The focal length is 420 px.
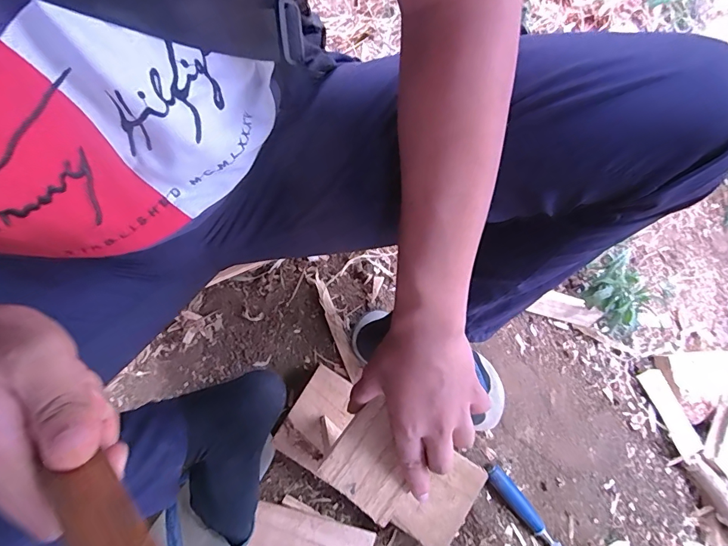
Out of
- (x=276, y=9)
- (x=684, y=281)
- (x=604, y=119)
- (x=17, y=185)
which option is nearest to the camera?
(x=17, y=185)

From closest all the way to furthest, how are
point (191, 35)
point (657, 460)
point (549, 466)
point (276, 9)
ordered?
point (191, 35), point (276, 9), point (549, 466), point (657, 460)

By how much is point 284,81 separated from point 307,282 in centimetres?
35.1

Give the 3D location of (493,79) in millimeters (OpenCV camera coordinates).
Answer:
(69, -103, 222)

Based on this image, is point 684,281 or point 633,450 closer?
point 633,450

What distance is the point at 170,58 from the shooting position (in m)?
0.227

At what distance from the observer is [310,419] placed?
21.12 inches

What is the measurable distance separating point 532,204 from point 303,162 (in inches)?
6.93

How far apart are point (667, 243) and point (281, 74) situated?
33.25 inches

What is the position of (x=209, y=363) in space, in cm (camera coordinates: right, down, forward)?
(-22.2, 13.1, 59.7)

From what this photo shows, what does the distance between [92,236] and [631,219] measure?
1.199 ft

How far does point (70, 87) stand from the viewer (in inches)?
8.21

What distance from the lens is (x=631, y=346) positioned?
0.748 meters

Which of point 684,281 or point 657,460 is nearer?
point 657,460

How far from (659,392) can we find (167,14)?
2.853 feet

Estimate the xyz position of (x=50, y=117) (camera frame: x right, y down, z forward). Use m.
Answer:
(-0.153, -0.076, 0.203)

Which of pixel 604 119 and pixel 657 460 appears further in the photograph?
pixel 657 460

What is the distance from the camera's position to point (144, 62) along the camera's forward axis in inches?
8.47

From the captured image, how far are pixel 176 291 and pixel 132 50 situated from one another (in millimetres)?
229

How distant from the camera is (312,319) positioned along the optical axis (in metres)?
0.614

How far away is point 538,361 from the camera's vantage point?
26.60 inches

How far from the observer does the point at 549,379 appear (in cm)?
68.0

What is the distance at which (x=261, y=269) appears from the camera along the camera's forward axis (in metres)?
0.618
